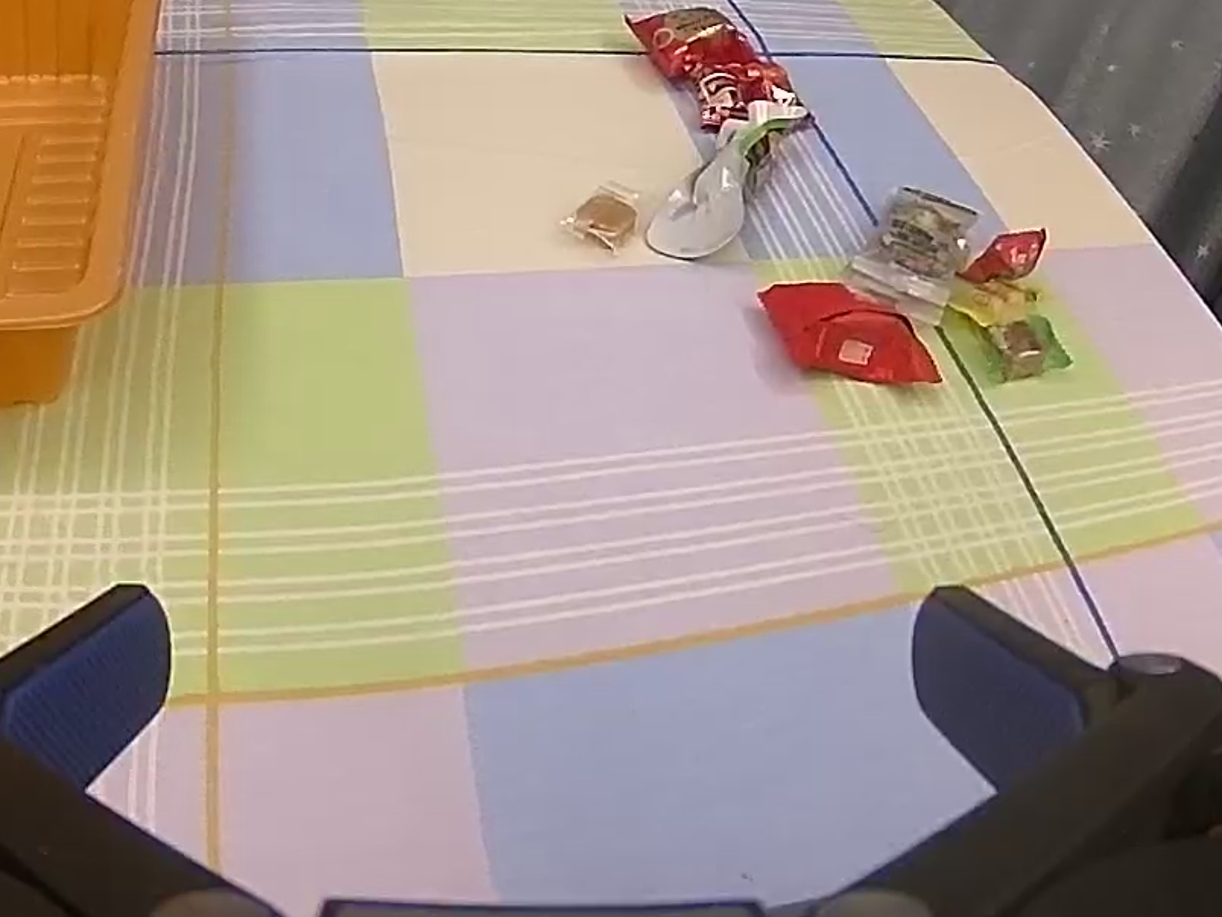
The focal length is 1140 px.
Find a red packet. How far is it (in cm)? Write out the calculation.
Pixel: (848, 333)
Edge pixels: (766, 322), (921, 341)
Size in the image = sqrt((921 - 766)^2 + (341 - 322)^2) = 156 px
True size ≈ 6.2 cm
Distance = focal length * true size / size in the image = 1140 * 6.2 / 156 = 45.3 cm
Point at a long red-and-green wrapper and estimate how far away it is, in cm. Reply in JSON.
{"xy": [727, 90], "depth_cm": 55.2}
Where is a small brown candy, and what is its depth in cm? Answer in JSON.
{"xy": [598, 222], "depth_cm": 46.5}
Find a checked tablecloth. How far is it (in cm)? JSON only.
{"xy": [514, 425], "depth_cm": 38.8}
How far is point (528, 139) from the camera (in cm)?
51.8
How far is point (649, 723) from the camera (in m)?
0.310
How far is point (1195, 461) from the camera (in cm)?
41.8
